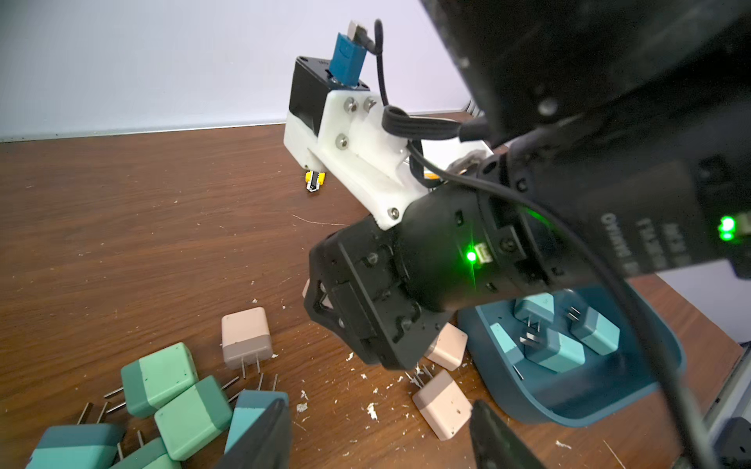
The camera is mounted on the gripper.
### Distance the end effector must still advance to draw even with the dark teal tray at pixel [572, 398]? Measure in cm. Digits only.
13.7

### Distance the end effector must still advance to draw even with the teal plug at pixel [554, 350]? Measure in cm. Digits only.
15.3

### Distance the end effector must still advance to draw even with the teal-blue plug at pixel [593, 328]? Measure in cm. Digits only.
19.8

### Say whether the dark teal tray is left of the gripper.
No.

### how far left-right is the teal plug at pixel [554, 350] relative to the hand
Measure in cm. Digits only. Use signs: + is right.
+19.7

